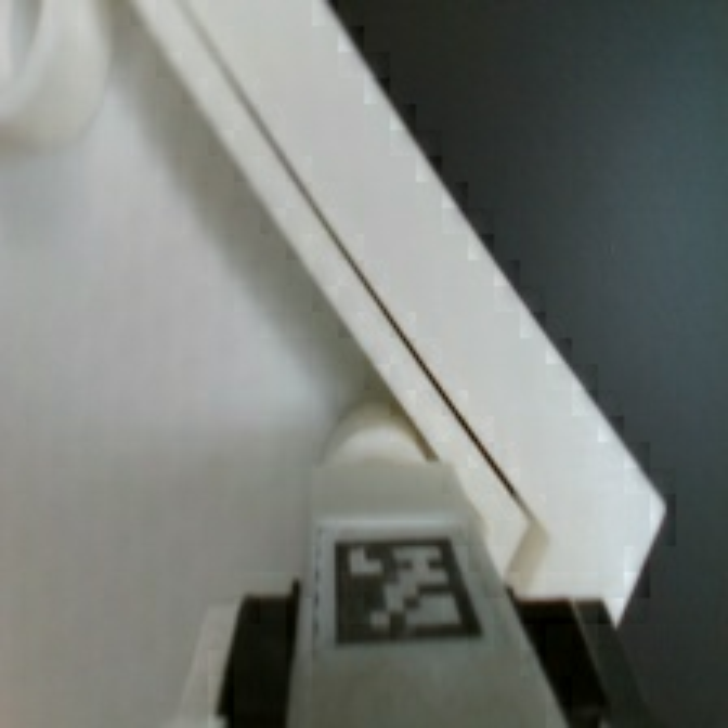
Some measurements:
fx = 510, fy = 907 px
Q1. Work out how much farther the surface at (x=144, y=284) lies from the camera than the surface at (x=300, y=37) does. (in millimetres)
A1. 28 millimetres

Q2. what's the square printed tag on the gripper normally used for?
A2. visual tracking or pose estimation

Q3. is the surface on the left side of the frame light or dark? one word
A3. light

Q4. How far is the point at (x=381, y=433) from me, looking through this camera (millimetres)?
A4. 131 millimetres

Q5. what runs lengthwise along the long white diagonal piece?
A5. a thin dark groove

